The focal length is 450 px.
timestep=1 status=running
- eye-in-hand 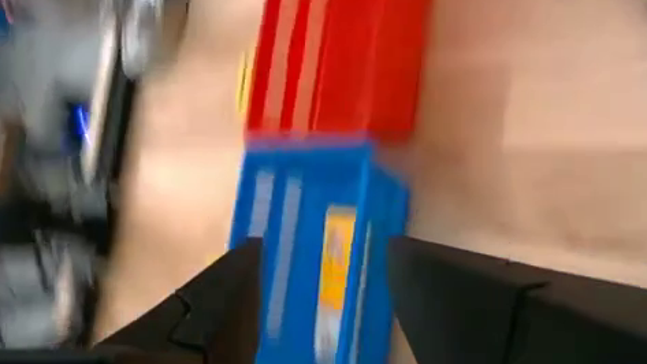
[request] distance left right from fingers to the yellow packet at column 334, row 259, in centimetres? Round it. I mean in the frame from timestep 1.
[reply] right 2 cm
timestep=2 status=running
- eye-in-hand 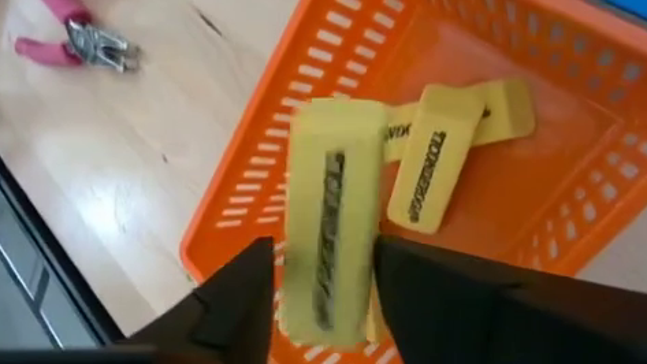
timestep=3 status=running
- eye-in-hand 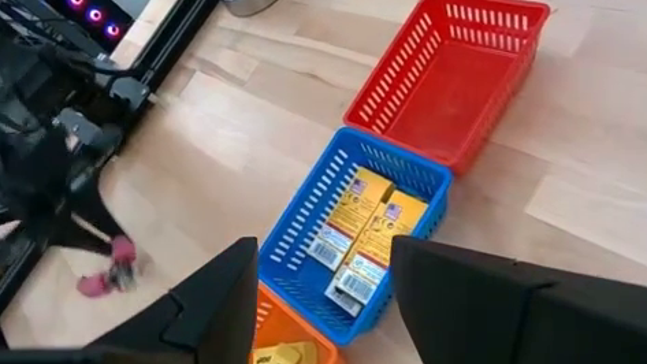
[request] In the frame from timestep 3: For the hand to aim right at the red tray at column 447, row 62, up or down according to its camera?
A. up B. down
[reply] A
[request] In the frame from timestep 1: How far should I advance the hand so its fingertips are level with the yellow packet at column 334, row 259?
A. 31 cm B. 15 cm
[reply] B
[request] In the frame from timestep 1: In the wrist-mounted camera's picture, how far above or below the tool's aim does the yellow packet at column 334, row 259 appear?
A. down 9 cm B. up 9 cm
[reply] A
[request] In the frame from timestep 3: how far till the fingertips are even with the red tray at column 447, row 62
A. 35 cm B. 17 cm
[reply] A
